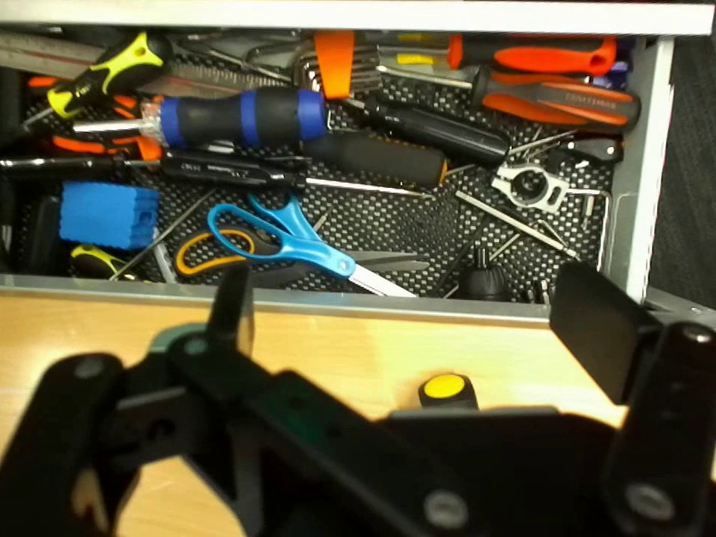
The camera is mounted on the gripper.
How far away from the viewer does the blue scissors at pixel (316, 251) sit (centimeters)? 40.8 cm
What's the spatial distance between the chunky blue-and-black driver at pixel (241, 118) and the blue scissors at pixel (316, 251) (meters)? 0.110 m
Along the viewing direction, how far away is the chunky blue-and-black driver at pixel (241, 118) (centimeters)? 36.6 cm
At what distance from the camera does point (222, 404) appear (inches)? 3.8 in
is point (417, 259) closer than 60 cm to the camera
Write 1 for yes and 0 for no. 1
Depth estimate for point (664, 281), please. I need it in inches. 46.7 in
